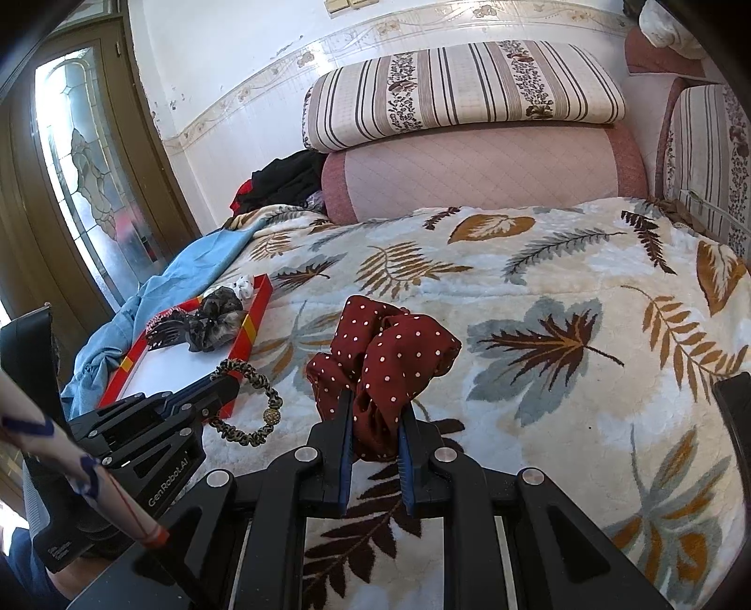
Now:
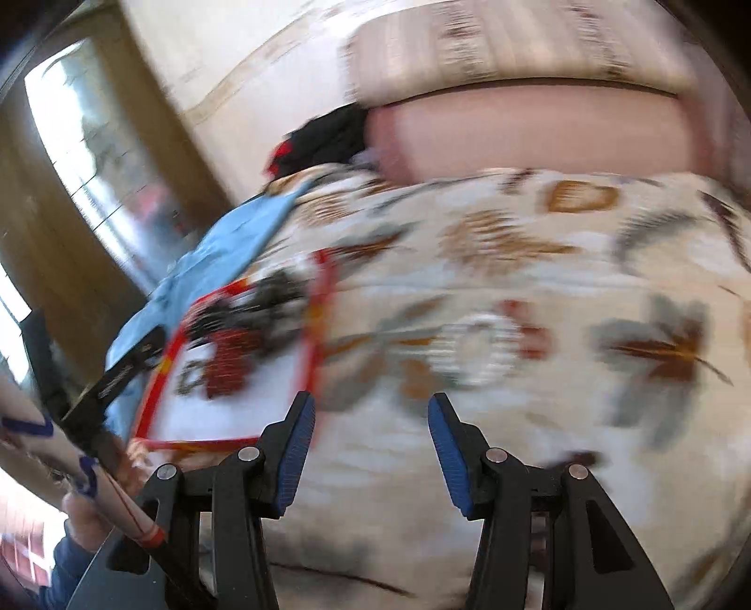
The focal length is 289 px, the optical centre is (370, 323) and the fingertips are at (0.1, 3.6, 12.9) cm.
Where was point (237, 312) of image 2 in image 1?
[187, 320]
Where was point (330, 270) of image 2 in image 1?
[268, 292]
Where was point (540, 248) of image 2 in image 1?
[439, 269]
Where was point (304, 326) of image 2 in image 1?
[238, 332]
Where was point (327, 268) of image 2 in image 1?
[265, 290]
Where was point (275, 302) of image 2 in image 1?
[216, 313]
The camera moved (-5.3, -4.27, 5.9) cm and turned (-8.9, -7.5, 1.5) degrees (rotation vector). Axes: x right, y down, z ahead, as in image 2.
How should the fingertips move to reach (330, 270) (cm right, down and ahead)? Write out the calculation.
Match in image 1: (268, 292)
Lens distortion: too large to triangulate
Depth by eye ≈ 36.2 cm
Right of the camera ≈ -5.1 cm
Down from the camera ≈ -6.9 cm
Offset = (right, down, depth) − fingertips = (-5.1, -6.9, 36.2) − (0.1, 3.6, 12.9) = (-5.2, -10.5, 23.3) cm
Between the fingers? no
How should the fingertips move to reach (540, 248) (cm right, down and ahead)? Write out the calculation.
Match in image 1: (439, 269)
Lens distortion: too large to triangulate
Depth by eye ≈ 26.1 cm
Right of the camera ≈ 18.0 cm
Down from the camera ≈ -7.9 cm
Offset = (right, down, depth) − fingertips = (18.0, -7.9, 26.1) − (0.1, 3.6, 12.9) = (17.9, -11.5, 13.2) cm
Between the fingers? no
